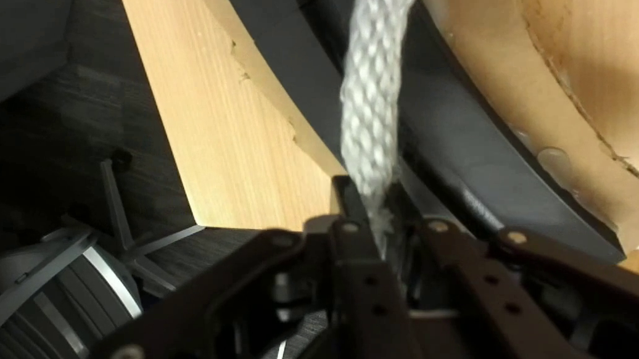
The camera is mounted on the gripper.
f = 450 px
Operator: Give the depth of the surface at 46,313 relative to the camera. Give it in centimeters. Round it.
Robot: 108 cm
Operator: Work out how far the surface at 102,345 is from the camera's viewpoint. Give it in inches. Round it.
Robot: 3 in
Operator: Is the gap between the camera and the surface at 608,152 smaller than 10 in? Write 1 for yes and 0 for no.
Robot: 1
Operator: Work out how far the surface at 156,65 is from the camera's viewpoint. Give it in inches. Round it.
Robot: 12 in
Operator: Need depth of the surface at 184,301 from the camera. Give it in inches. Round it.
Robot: 4 in
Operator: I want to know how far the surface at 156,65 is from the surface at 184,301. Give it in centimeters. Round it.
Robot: 25 cm
